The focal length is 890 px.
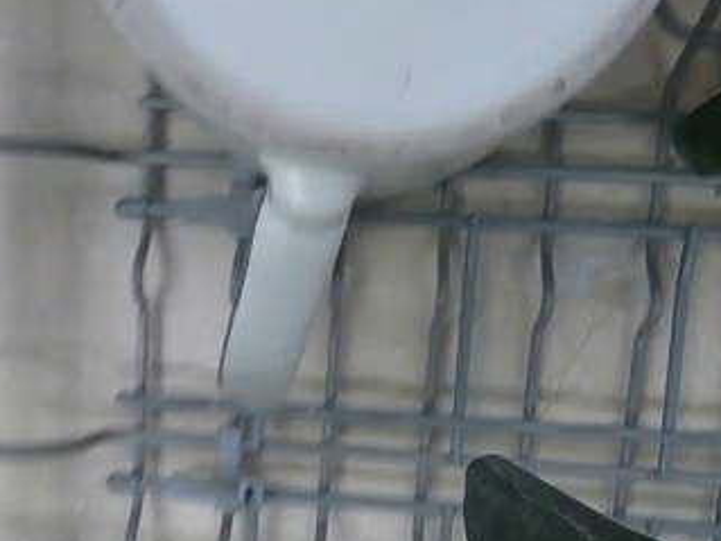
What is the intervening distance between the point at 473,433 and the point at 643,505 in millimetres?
54

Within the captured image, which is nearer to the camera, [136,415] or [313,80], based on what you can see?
[313,80]

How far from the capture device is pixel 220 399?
0.877ft

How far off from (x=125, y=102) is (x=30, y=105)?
30 mm

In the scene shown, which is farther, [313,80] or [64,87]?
[64,87]

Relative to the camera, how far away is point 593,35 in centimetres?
14.9

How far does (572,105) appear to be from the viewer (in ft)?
0.88

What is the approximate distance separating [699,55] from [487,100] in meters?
0.14

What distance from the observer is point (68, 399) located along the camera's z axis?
27.2 centimetres

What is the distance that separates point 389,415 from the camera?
267 millimetres

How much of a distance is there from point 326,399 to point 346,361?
13 mm

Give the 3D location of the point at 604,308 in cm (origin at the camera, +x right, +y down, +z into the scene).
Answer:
(7.0, 1.2, 26.9)

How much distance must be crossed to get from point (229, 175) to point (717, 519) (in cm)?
17.6

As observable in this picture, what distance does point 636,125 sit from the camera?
0.875 ft

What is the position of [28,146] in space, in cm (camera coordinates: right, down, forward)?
(-10.2, -3.9, 26.9)

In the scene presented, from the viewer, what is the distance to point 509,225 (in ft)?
0.87

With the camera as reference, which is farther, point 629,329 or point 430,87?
point 629,329

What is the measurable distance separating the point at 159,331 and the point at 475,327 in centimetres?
9.5

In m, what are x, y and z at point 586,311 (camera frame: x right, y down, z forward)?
(0.064, 0.012, 0.269)

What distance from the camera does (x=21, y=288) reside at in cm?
27.0

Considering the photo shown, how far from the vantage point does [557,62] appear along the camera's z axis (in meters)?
0.15
